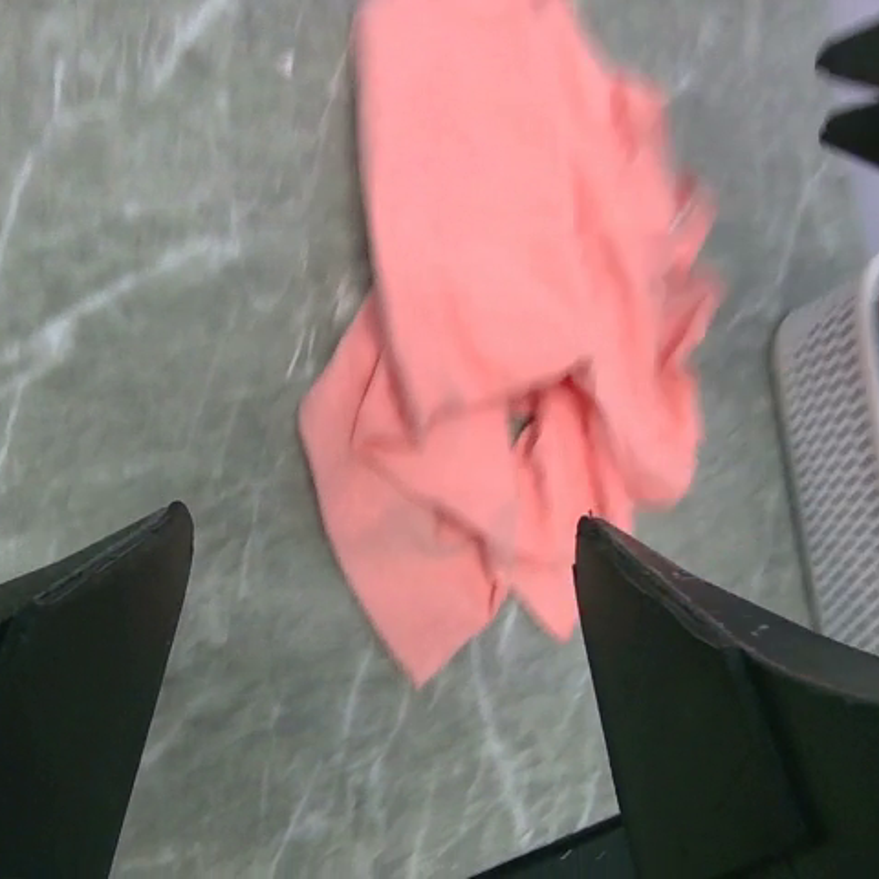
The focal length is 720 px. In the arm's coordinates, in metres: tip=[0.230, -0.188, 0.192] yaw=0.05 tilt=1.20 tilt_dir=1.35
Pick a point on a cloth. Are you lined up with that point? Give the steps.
Cloth: pixel (541, 303)
Going straight down, the gripper lands at: (149, 566)
Offset right in the image ≈ 0.177 m
Offset up in the image ≈ 0.145 m
Image right, in the arm's axes = (cos(yaw), sin(yaw)) = (cos(0.05), sin(0.05)) = (0.999, 0.050)
Image up, in the arm's axes = (-sin(yaw), cos(yaw)) = (-0.050, 0.999)
Move = offset right × image right + offset up × image up = 0.177 × (0.999, 0.050) + 0.145 × (-0.050, 0.999) = (0.170, 0.154) m
Target = tip + move = (0.230, -0.188) + (0.170, 0.154) = (0.400, -0.034) m
Length of the move = √(0.170² + 0.154²) = 0.229 m
Lined up (within 0.02 m)? 0.229 ≥ 0.02, so no
